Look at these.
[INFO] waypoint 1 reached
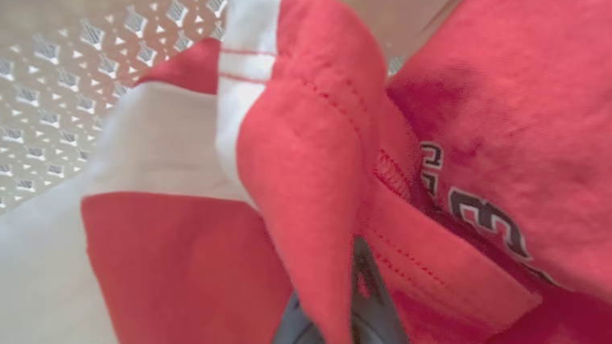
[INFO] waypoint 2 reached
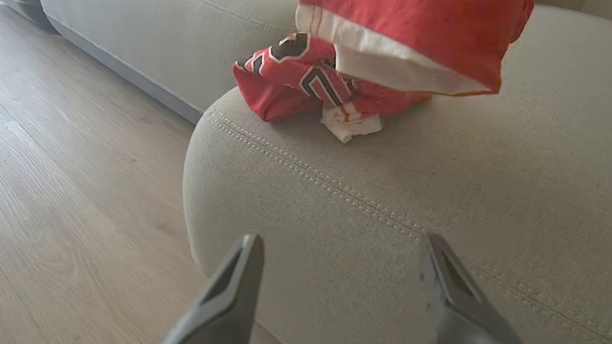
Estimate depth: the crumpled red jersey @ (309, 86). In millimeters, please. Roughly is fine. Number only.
348
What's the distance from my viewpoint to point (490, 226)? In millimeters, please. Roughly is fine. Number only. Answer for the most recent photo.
293
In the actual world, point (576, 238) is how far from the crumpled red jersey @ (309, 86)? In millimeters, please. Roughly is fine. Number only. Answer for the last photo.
249
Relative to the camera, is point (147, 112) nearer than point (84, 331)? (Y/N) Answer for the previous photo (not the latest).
Y
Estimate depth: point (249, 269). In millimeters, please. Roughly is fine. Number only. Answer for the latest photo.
97
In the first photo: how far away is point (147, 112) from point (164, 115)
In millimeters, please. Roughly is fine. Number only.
5
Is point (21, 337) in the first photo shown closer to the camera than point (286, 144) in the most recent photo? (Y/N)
Y
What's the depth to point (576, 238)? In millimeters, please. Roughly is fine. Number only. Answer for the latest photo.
277
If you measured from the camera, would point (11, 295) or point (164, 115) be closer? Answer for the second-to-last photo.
point (164, 115)
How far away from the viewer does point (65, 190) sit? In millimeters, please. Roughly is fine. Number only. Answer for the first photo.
161
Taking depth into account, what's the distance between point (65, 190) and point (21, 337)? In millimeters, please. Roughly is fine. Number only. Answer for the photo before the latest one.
57
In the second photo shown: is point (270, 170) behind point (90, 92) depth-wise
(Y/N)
N
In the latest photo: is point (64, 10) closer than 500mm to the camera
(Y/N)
N
